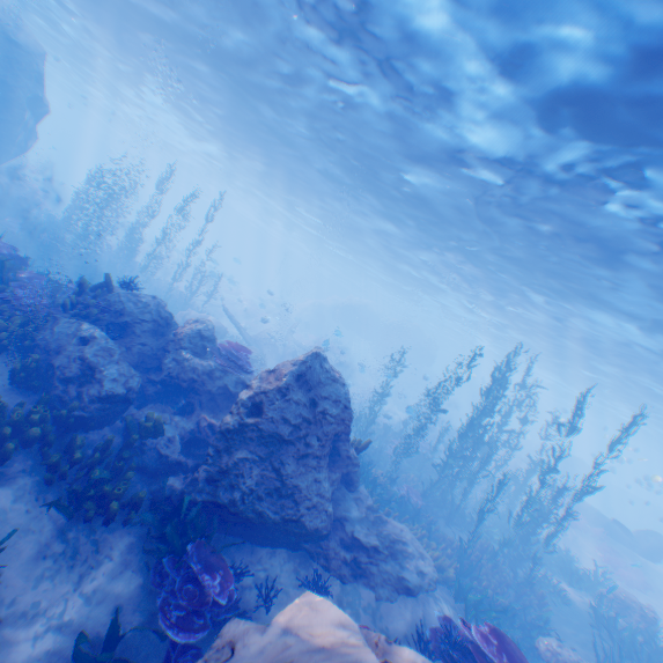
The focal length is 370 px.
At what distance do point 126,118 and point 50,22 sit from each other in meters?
17.9

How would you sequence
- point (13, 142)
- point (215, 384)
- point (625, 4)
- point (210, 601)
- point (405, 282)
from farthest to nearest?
point (405, 282), point (13, 142), point (215, 384), point (625, 4), point (210, 601)

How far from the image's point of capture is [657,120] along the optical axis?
806 cm

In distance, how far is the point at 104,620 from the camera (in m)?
5.69

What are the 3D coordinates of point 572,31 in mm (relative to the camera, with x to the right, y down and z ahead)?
(4692, -5855, 7282)

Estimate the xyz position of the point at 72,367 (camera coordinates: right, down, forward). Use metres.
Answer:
(-5.50, 0.76, 7.73)

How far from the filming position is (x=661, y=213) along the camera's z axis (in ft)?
34.6

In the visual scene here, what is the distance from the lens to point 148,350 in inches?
404

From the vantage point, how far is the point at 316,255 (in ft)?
201

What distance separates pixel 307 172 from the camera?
24180 millimetres

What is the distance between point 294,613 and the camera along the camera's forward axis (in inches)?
181

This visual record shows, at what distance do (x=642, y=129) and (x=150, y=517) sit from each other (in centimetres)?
1304

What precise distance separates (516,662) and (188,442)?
755 cm

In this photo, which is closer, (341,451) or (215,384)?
(341,451)

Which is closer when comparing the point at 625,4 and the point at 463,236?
the point at 625,4

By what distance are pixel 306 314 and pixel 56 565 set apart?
129ft

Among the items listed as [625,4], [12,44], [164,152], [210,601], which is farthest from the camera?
[164,152]

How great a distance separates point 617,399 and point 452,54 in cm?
3964

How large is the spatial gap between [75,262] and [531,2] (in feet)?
70.1

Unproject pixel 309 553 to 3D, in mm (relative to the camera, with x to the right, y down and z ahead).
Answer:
(-478, 4736, 7943)

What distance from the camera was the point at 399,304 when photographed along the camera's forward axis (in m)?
61.8

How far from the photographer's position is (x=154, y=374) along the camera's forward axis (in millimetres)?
9806
